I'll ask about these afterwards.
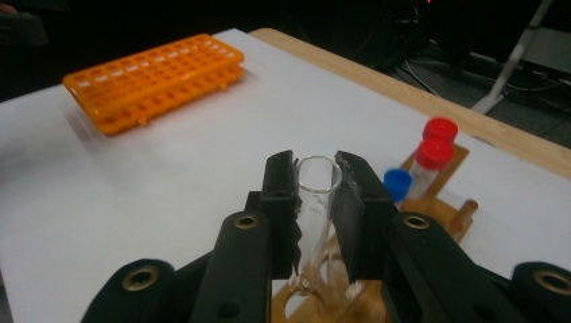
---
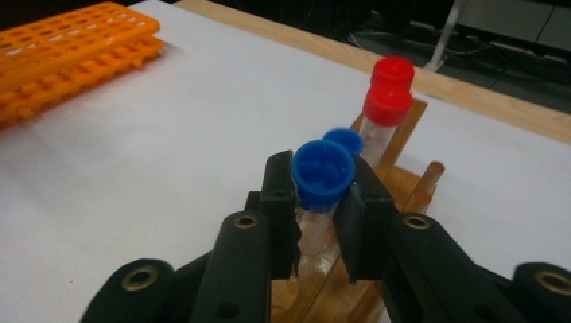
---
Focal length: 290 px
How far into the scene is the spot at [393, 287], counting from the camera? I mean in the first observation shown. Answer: 0.071 m
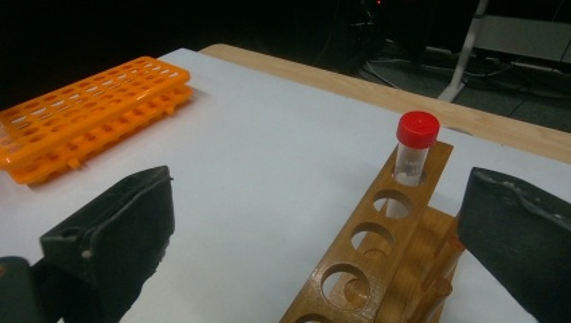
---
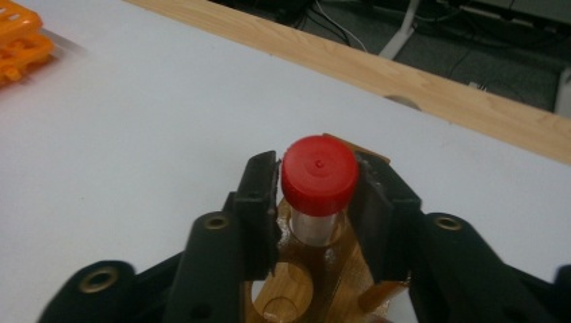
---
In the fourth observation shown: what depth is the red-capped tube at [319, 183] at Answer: 0.065 m
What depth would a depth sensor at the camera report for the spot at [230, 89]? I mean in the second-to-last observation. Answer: 0.472 m
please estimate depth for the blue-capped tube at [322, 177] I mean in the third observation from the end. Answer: 0.093 m
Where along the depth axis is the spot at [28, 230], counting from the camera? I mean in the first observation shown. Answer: 0.293 m
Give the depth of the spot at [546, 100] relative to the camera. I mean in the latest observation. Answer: 1.256 m
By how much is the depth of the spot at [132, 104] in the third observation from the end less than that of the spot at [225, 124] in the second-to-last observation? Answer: 0.058 m
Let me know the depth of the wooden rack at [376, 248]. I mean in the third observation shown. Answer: 0.231 m
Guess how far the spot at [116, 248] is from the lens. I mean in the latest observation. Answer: 0.195 m
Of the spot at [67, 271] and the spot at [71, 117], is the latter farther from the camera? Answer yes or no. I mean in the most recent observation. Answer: Yes
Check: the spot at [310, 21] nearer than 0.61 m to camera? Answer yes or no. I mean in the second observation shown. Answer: No
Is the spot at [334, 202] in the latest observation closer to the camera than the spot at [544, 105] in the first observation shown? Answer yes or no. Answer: Yes
